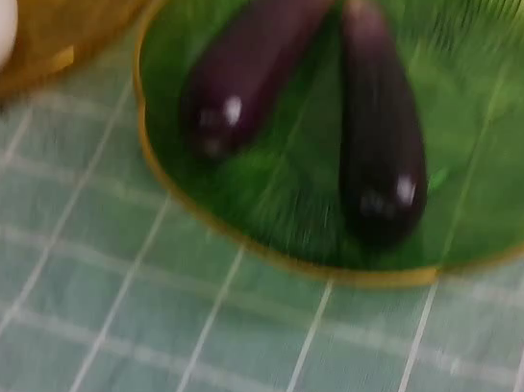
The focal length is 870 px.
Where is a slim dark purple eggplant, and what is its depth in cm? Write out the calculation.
Position in the image: (244, 66)
Endpoints: (228, 20), (298, 61)
Apparent size = sqrt((298 - 228)^2 + (61 - 20)^2) = 81 px
True size ≈ 4.1 cm
Distance = focal length * true size / apparent size = 870 * 4.1 / 81 = 44.0 cm
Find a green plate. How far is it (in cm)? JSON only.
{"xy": [513, 37], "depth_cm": 47.2}
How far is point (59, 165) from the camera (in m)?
0.465
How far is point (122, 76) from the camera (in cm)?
48.7
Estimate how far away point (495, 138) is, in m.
0.449
